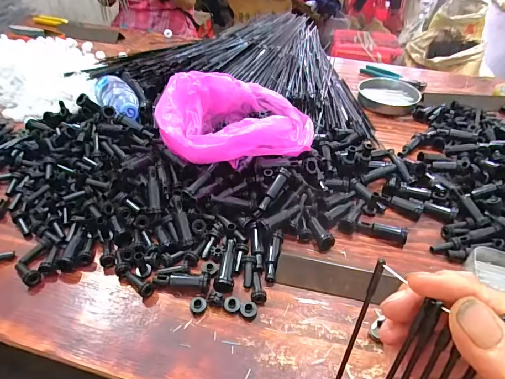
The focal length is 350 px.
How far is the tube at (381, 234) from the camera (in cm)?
48.9
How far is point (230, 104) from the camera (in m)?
0.51
